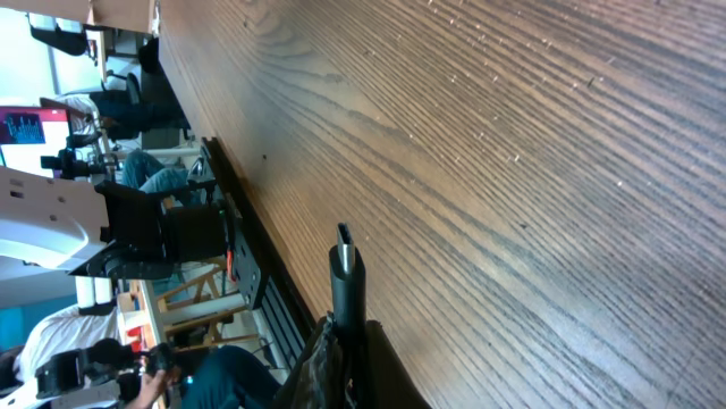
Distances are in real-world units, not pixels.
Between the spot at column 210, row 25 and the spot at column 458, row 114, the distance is 0.45m.
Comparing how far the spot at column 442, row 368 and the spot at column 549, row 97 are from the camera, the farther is the spot at column 442, row 368.
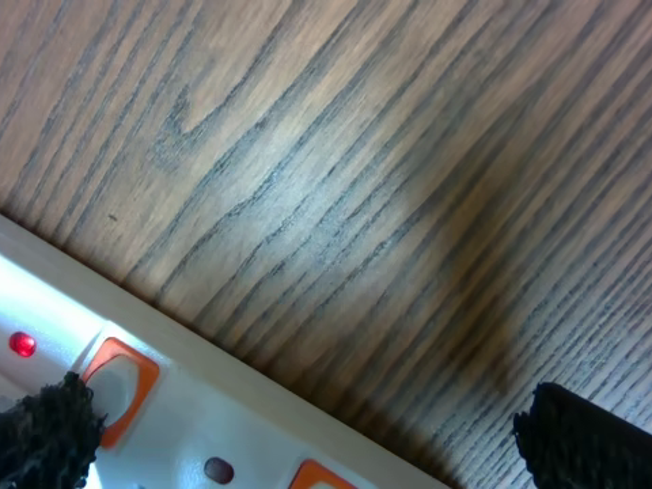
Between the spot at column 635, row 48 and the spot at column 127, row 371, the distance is 0.14m.
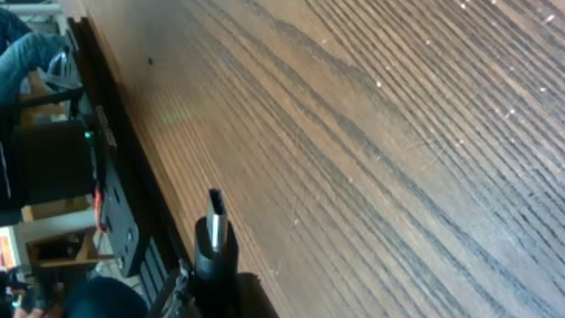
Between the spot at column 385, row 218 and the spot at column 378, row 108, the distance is 0.04m.
